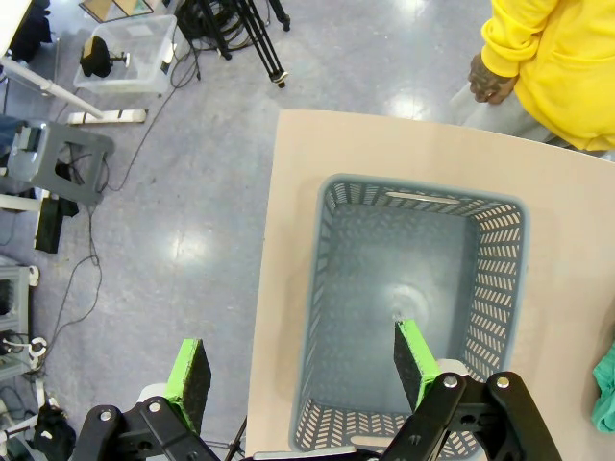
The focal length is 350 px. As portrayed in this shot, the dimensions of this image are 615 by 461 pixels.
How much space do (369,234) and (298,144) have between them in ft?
0.512

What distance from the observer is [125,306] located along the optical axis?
1428 millimetres

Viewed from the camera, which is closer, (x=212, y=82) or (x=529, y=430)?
(x=529, y=430)

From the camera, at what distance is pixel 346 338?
1.458 feet

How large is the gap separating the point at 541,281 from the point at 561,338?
10.3cm

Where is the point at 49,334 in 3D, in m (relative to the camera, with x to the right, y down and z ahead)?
(-1.404, 0.552, 1.484)

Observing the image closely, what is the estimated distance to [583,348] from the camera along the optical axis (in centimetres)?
40.6

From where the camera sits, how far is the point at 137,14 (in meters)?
1.334

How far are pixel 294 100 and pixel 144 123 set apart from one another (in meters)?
0.717

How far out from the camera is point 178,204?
1418 millimetres

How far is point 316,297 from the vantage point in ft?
1.249

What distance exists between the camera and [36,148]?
108.9 centimetres

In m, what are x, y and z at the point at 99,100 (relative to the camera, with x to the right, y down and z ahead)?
(-1.082, -0.703, 1.510)

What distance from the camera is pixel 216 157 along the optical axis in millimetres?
1407

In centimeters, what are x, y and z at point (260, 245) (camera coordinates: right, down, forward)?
(-17.6, 4.4, 136.7)

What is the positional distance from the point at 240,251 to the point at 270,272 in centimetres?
93.7

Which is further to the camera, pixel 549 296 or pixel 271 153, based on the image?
pixel 271 153

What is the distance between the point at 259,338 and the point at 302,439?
0.158 metres

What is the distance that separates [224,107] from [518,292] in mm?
1387

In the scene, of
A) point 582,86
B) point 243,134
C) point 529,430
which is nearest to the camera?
point 529,430

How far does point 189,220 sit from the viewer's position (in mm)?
1408

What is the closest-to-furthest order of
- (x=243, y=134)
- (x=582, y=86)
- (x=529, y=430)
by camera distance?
(x=529, y=430) → (x=582, y=86) → (x=243, y=134)

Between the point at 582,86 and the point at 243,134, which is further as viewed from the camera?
the point at 243,134
